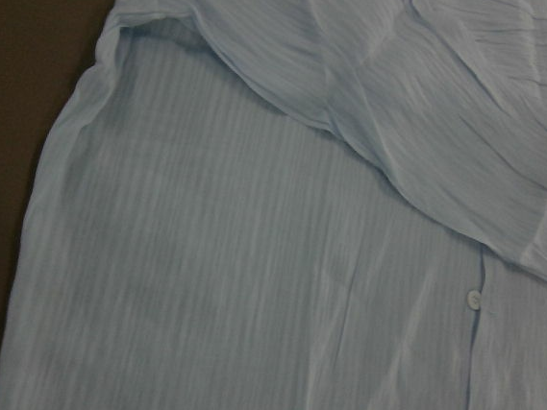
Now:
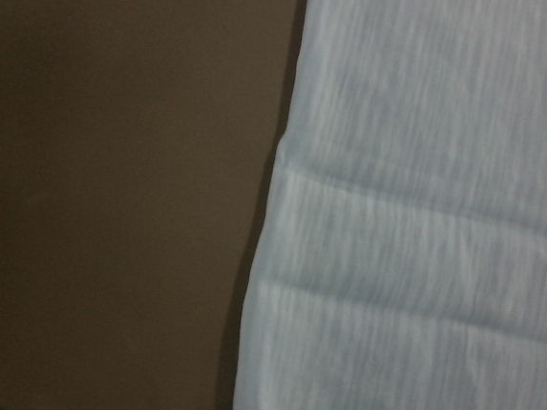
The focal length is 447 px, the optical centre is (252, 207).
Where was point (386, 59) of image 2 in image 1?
[88, 337]
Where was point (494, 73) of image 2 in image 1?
[191, 334]
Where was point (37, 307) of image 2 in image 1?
out of view
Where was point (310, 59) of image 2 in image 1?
[8, 350]
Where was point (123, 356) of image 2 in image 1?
out of view
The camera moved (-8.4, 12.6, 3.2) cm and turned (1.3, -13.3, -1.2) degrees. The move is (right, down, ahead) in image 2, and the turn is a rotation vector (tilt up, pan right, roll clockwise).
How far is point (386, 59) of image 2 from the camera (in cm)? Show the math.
Same point in image 1: (88, 337)
Lens distortion: small
With the camera's turn undone = (88, 337) rotated by (-1.3, 13.3, 1.2) degrees = (195, 338)
Shift in y = 338 - 59 = 279 px
Pixels from centre = 338 - 207 = 131 px
Depth = (focal length × move down - pixels from centre × move ahead) / shift = (447 × 12.6 - 131 × 3.2) / 279 = (5632.2 - 419.2) / 279 = 5213 / 279 = 18.7 cm
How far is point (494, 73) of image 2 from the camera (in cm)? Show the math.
Same point in image 1: (191, 334)
Lens distortion: small
With the camera's turn undone = (191, 334) rotated by (-1.3, 13.3, 1.2) degrees = (292, 344)
Shift in y = 344 - 73 = 271 px
Pixels from centre = 344 - 207 = 137 px
Depth = (focal length × move down - pixels from centre × move ahead) / shift = (447 × 12.6 - 137 × 3.2) / 271 = (5632.2 - 438.4) / 271 = 5193.8 / 271 = 19.2 cm
